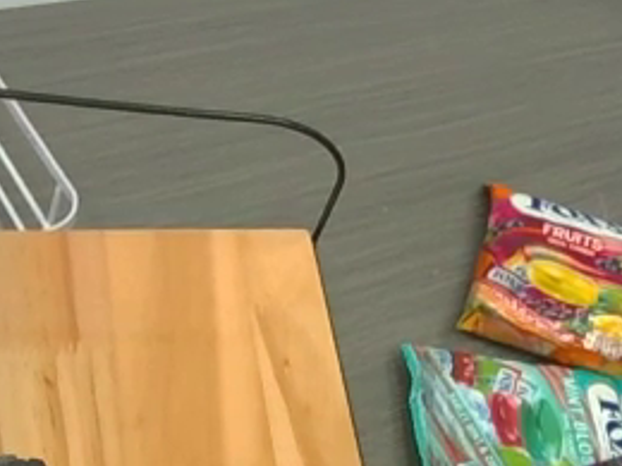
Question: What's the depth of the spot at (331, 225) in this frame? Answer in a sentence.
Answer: The image puts the spot at (331, 225) at a depth of 68 centimeters.

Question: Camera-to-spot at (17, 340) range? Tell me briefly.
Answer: The spot at (17, 340) sits 38 centimeters from the camera.

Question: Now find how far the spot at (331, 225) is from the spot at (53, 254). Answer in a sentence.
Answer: The spot at (53, 254) and the spot at (331, 225) sit about 30 centimeters from each other.

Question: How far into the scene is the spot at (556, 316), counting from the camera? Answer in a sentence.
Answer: The z-distance from the camera to the spot at (556, 316) is 63 centimeters.

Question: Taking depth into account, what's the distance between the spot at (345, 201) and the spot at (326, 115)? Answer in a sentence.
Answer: The distance of the spot at (345, 201) from the spot at (326, 115) is about 9 centimeters.

